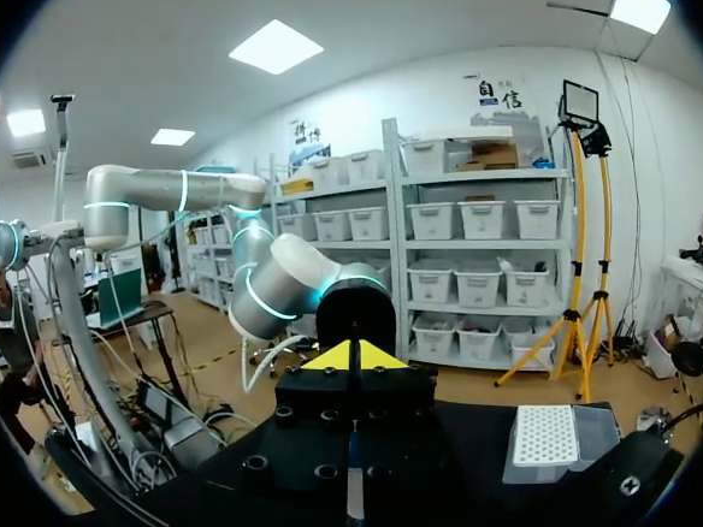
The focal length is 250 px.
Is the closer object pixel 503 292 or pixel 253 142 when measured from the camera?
pixel 503 292

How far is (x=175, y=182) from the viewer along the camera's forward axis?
47.0cm

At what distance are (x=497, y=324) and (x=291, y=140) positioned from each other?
276.1 cm

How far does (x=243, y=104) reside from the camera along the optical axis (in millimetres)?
2417

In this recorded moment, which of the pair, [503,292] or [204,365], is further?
[204,365]

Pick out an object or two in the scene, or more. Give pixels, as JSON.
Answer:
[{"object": "white tip box", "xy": [547, 437]}]

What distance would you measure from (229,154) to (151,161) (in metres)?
2.106

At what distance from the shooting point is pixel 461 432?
0.348 metres

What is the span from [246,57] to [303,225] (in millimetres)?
1595

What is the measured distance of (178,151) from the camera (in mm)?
3418

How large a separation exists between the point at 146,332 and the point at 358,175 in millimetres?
2778

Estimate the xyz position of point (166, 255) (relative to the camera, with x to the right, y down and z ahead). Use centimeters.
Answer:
(-416.9, -12.1, 463.1)

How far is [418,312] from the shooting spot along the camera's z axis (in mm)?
1886

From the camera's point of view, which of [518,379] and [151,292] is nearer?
[518,379]

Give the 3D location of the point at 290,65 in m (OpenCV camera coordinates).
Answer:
(-0.564, -1.778, 1.735)

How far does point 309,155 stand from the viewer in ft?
8.302

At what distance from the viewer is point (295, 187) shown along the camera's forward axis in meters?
2.110

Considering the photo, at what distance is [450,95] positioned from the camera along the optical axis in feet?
5.474
